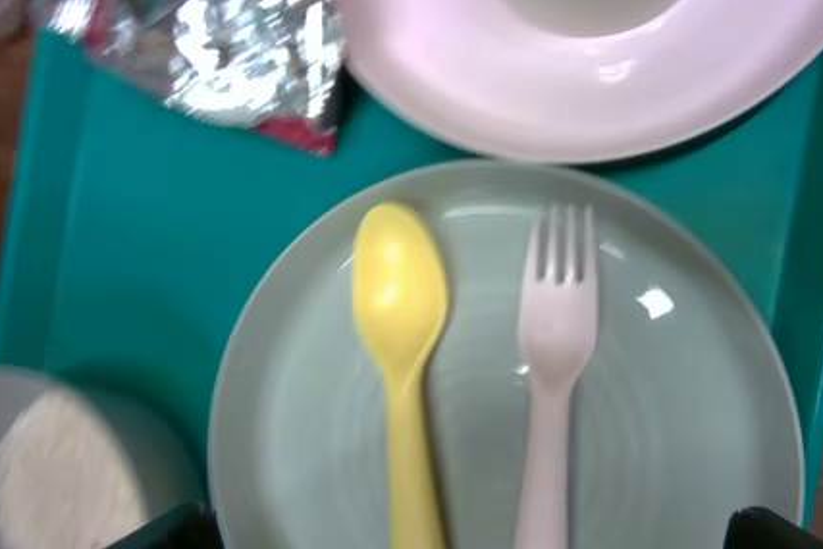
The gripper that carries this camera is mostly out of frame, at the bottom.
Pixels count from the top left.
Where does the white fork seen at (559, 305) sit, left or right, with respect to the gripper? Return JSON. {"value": "right"}
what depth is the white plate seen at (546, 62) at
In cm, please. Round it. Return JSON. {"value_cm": 21}
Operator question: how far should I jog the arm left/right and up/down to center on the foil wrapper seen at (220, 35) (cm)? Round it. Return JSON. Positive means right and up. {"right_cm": -8, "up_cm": 7}
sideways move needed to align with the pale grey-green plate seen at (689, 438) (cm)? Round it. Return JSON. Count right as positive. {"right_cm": 7}
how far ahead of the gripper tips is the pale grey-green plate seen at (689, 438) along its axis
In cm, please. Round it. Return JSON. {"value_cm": 9}
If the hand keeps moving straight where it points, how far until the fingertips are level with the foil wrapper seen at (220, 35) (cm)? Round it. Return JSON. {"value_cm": 15}
